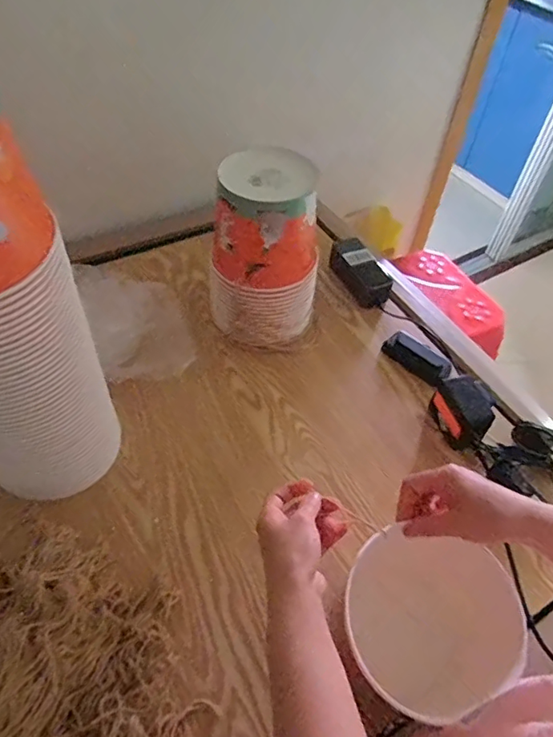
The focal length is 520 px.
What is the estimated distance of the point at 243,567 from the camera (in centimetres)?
61.0

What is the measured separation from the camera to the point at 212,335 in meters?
0.816

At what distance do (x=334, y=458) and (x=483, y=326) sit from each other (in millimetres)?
606

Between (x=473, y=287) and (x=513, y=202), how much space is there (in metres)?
1.092

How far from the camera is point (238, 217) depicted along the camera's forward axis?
2.190 feet

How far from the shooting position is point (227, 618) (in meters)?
0.569

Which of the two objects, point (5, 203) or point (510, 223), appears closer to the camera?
point (5, 203)

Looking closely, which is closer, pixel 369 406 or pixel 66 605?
pixel 66 605

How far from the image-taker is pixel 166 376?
0.763m

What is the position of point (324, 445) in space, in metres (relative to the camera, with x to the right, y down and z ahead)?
(0.066, 0.107, 0.721)

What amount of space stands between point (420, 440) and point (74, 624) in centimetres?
47.7

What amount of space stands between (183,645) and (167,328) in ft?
1.413

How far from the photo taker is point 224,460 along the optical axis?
699 millimetres

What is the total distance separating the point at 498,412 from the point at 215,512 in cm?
43.0

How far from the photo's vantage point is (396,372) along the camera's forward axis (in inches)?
31.44

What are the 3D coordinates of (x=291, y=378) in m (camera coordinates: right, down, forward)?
(0.022, 0.015, 0.788)

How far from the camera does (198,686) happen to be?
0.522 m

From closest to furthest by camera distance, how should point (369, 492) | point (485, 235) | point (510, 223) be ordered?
1. point (369, 492)
2. point (510, 223)
3. point (485, 235)

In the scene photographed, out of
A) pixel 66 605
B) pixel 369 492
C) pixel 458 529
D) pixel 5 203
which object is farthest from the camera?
pixel 369 492

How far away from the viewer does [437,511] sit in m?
0.481

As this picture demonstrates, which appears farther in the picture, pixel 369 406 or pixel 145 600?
pixel 369 406

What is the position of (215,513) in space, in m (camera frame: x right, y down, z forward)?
(-0.076, 0.181, 0.650)

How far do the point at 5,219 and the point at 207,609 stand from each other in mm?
434
